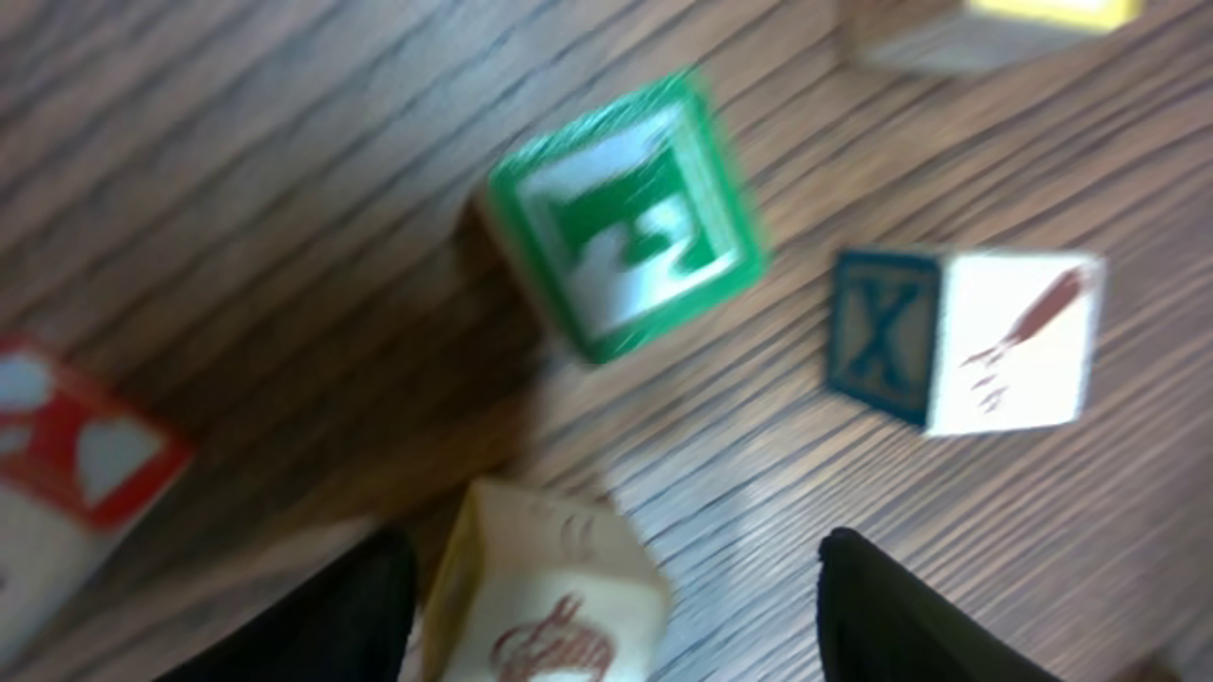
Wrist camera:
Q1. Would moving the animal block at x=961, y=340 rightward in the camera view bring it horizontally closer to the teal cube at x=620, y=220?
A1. no

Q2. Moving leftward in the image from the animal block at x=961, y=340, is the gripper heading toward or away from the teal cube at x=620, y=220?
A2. toward

